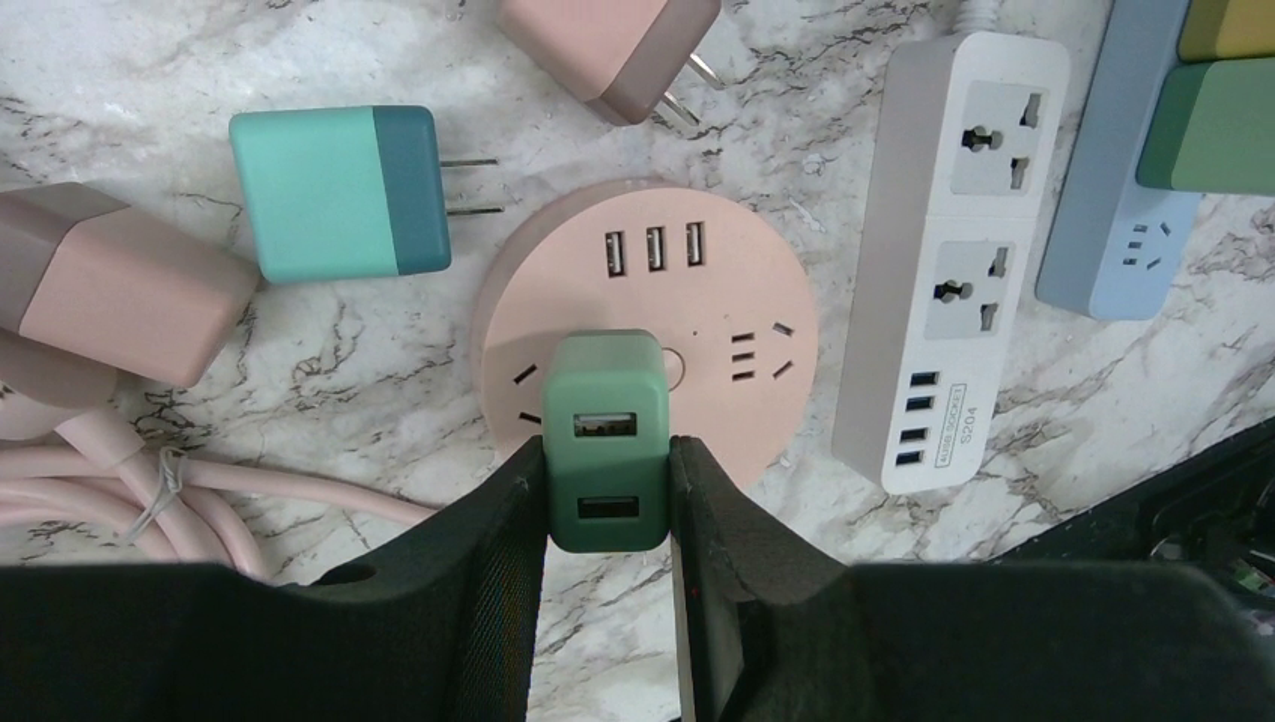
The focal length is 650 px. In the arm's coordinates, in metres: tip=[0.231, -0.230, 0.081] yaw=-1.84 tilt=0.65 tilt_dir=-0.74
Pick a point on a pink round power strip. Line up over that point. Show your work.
Pink round power strip: pixel (639, 254)
Going straight down, the gripper lands at: (611, 450)
Gap right in the picture ≈ 0.021 m
Gap up in the picture ≈ 0.038 m
Picture right, in the arm's axes = (cos(yaw), sin(yaw)) = (cos(-1.84), sin(-1.84)) = (-0.266, -0.964)
Picture up, in the arm's axes = (-sin(yaw), cos(yaw)) = (0.964, -0.266)
Move = gap right × picture right + gap up × picture up = 0.021 × (-0.266, -0.964) + 0.038 × (0.964, -0.266) = (0.031, -0.030) m
Target = tip + move = (0.231, -0.230) + (0.031, -0.030) = (0.262, -0.260) m
Length of the move = √(0.031² + (-0.030)²) = 0.043 m
Lined up before moving (within 0.02 m)? 0.043 ≥ 0.02, so no
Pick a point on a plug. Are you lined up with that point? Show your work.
Plug: pixel (339, 166)
Going straight down, the gripper lands at: (611, 450)
Gap right in the picture ≈ -0.053 m
Gap up in the picture ≈ 0.062 m
Picture right, in the arm's axes = (cos(yaw), sin(yaw)) = (cos(-1.84), sin(-1.84)) = (-0.266, -0.964)
Picture up, in the arm's axes = (-sin(yaw), cos(yaw)) = (0.964, -0.266)
Move = gap right × picture right + gap up × picture up = -0.053 × (-0.266, -0.964) + 0.062 × (0.964, -0.266) = (0.074, 0.035) m
Target = tip + move = (0.231, -0.230) + (0.074, 0.035) = (0.305, -0.195) m
Length of the move = √(0.074² + 0.035²) = 0.082 m
Lined up (within 0.02 m)? 0.082 ≥ 0.02, so no
